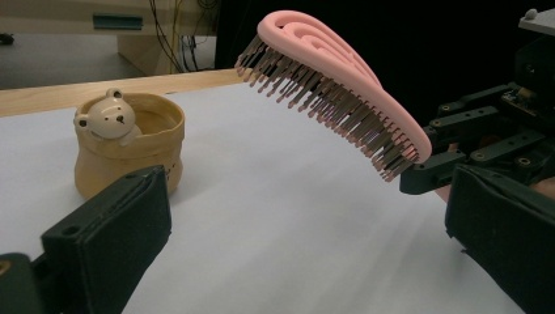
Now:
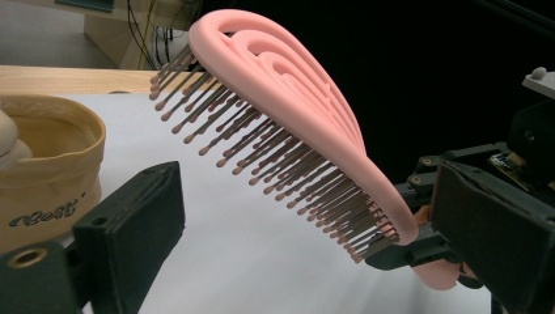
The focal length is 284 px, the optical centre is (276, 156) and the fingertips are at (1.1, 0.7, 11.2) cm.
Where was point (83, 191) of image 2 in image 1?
[173, 162]
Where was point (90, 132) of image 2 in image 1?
[171, 118]
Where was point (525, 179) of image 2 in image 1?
[533, 108]
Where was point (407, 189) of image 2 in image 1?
[429, 130]
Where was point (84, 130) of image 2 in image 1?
[165, 117]
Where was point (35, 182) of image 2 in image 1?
[146, 154]
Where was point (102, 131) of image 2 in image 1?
[182, 115]
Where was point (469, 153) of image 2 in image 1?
[483, 95]
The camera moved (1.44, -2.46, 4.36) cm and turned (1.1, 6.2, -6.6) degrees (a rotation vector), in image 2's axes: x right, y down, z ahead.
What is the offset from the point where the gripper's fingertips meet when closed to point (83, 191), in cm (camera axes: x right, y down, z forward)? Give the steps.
Match in image 1: (173, 162)
Lens distortion: small
Corrected for the turn = (173, 162) rotated by (-1.1, -6.2, 6.6) degrees = (136, 154)
Disparity in x = 136 − 83 = 53 px
Pixels from centre = 136 − 276 = -140 px
Depth = (focal length × move right − pixels from centre × move ahead) ÷ disparity = (284 × 1.44 − (-140) × 4.36) ÷ 53 = (408.96 − (-610.4)) ÷ 53 = 1019.36 ÷ 53 = 19.2 cm
Right of the camera ≈ -13.2 cm
Down from the camera ≈ 2.4 cm
From the fingertips = (right, down, depth) − fingertips = (-13.2, 2.4, 19.2) − (1.1, 0.7, 11.2) = (-14.3, 1.7, 8.0) cm
Would closing now pinch that exact spot? no
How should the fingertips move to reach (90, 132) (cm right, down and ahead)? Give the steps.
Match in image 1: (171, 118)
Lens distortion: small
Corrected for the turn = (171, 118) rotated by (-1.1, -6.2, 6.6) degrees = (140, 108)
Disparity in x = 140 − 90 = 50 px
Pixels from centre = 140 − 276 = -136 px
Depth = (focal length × move right − pixels from centre × move ahead) ÷ disparity = (284 × 1.44 − (-136) × 4.36) ÷ 50 = (408.96 − (-592.96)) ÷ 50 = 1001.92 ÷ 50 = 20.0 cm
Right of the camera = (x − centre x) × depth ÷ focal length = (90 − 276) × 20.0 ÷ 284 = -13.1 cm
Down from the camera = (y − centre y) × depth ÷ focal length = (132 − 156) × 20.0 ÷ 284 = -1.7 cm
From the fingertips = (right, down, depth) − fingertips = (-13.1, -1.7, 20.0) − (1.1, 0.7, 11.2) = (-14.2, -2.4, 8.8) cm
Would closing now pinch that exact spot? no
